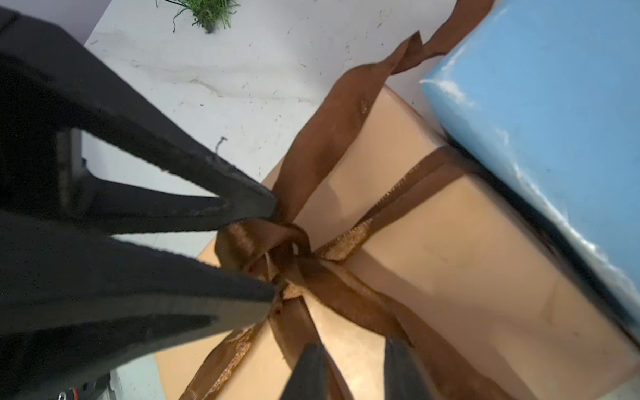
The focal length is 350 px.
What's the distance to the point at 352,274 from the camera position?
1) 130mm
2) 329mm
3) 207mm
Answer:
1)
What's the distance to the point at 31,146 from the camera position?
1) 149mm
2) 351mm
3) 97mm
4) 229mm
Answer:
3)
What's the distance to the point at 249,190 from the camera position?
1) 117mm
2) 405mm
3) 63mm
4) 217mm
Answer:
1)
What's the distance to the point at 241,49 from the camera position?
1) 82mm
2) 124mm
3) 188mm
4) 284mm
Answer:
4)
What's the distance to the point at 542,37 from the camera position?
1) 148mm
2) 57mm
3) 238mm
4) 92mm
Answer:
4)
